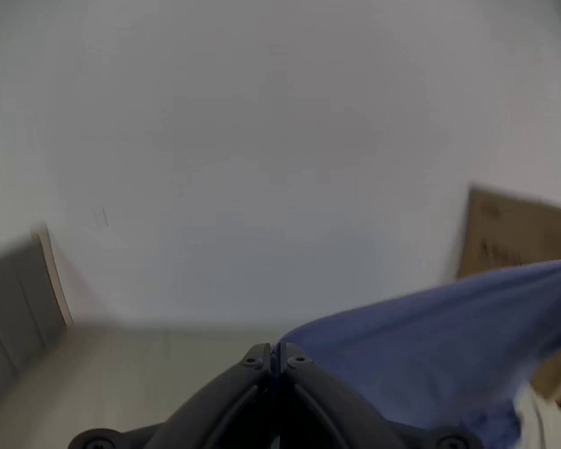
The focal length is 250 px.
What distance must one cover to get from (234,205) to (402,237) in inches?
21.51

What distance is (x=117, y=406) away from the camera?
39.4cm

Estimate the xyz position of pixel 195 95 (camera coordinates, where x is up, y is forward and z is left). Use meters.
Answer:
(0.371, 0.639, 0.237)

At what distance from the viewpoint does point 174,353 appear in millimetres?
619

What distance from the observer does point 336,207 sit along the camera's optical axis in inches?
29.10

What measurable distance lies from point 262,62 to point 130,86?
0.41 meters

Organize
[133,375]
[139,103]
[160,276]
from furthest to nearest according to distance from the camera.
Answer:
[160,276] → [139,103] → [133,375]

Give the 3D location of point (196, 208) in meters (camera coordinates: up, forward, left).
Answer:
(0.048, 0.707, 0.244)

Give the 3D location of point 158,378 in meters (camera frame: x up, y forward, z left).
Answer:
(-0.387, 0.512, 0.310)

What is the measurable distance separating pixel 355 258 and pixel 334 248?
0.08 metres

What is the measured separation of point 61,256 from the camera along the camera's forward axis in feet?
2.27

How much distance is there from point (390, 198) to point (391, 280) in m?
0.28

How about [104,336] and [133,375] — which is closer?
[133,375]

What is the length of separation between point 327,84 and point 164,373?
2.982 feet

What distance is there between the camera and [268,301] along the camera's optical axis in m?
0.79

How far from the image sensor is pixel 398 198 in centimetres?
74.9

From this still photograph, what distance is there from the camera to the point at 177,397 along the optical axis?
45.9 cm

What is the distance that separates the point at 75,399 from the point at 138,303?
1.348 feet

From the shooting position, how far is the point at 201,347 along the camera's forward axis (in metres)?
0.65

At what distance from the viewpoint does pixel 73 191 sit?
2.144 feet

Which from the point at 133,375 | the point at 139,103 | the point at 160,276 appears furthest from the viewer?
the point at 160,276

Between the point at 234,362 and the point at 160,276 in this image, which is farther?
the point at 160,276

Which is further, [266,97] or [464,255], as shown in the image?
[464,255]
